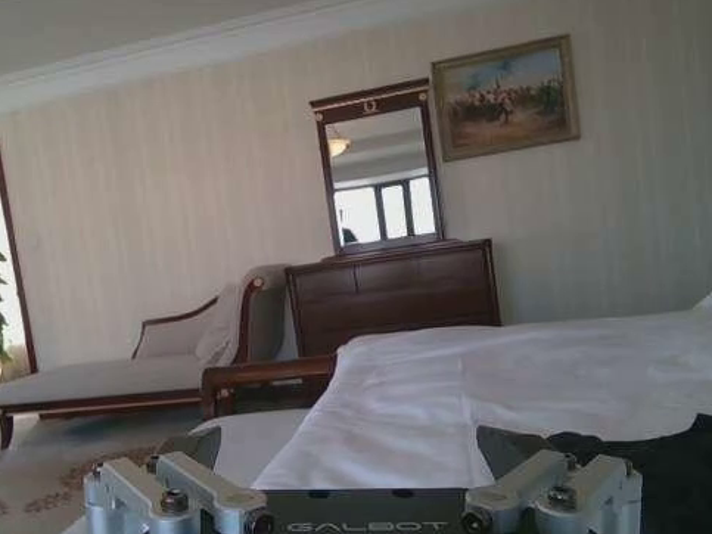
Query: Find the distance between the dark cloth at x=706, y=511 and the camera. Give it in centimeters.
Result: 44.6 cm.
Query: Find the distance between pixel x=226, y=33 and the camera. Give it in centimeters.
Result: 382.8 cm.
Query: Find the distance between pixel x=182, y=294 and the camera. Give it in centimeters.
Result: 394.6 cm.
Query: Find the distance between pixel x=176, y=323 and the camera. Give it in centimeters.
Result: 382.5 cm.
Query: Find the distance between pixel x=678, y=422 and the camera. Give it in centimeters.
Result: 76.0 cm.
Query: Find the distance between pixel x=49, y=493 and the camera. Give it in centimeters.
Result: 251.5 cm.
